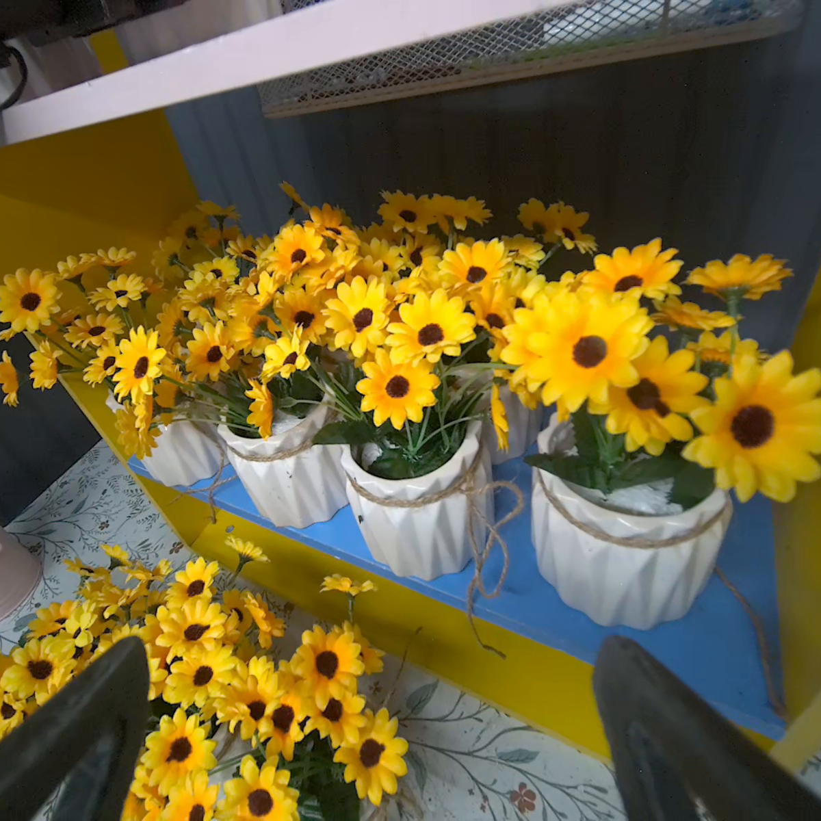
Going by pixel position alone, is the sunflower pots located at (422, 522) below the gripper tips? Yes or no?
no
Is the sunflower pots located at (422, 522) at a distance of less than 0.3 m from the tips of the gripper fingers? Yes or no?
yes
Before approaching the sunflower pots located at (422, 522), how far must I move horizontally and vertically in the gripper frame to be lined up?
right 0.022 m / down 0.082 m
